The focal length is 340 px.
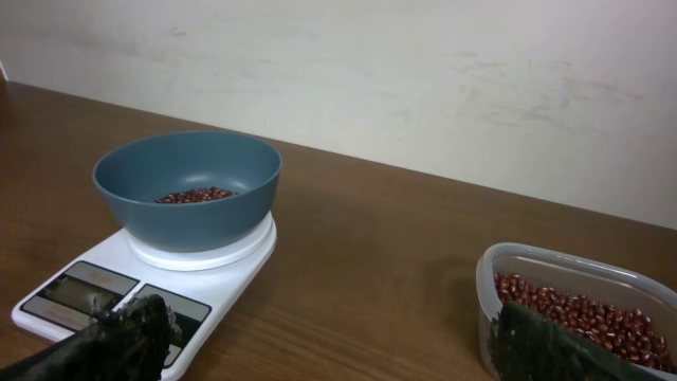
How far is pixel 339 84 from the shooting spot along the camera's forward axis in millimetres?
600

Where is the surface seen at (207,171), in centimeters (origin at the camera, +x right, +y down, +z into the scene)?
(-15.3, -2.1, 41.0)

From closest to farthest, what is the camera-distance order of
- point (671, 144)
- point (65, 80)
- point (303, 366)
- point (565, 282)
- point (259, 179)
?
point (303, 366)
point (565, 282)
point (259, 179)
point (671, 144)
point (65, 80)

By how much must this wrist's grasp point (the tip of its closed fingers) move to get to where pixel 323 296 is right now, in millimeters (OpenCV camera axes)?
(-12, 69, 240)

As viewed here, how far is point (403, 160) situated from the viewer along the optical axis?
62.5 cm

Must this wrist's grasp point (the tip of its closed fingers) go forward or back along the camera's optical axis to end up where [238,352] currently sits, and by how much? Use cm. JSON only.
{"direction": "forward", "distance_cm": 17.9}

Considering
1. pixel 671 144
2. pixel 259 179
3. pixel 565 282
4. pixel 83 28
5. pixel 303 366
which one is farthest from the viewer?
pixel 83 28

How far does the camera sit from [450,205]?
1.715 ft

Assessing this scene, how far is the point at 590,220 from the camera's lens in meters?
0.529

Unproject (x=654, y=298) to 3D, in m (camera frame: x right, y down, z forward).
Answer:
(0.264, 0.090, 0.283)

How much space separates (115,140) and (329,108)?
385 mm

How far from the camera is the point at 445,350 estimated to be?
0.296 m

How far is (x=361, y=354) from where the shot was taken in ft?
0.931

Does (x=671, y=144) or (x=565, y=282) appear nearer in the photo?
(x=565, y=282)

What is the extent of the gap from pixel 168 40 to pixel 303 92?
11.52 inches

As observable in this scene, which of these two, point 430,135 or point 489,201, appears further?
point 430,135

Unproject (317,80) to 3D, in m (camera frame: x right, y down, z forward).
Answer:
(-0.031, -0.193, 0.610)

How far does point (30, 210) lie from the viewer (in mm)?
407

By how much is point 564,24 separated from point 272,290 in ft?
1.689

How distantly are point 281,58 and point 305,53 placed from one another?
0.153ft

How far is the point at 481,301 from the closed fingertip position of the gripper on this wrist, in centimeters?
20.5

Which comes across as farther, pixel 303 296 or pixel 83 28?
pixel 83 28

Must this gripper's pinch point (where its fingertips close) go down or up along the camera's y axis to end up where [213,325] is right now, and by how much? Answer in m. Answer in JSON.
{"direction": "down", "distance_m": 0.074}

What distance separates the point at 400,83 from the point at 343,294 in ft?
1.231

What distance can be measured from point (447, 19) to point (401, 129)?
0.183m

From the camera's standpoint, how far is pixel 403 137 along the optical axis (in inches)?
23.87

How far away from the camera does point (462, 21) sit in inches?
19.80
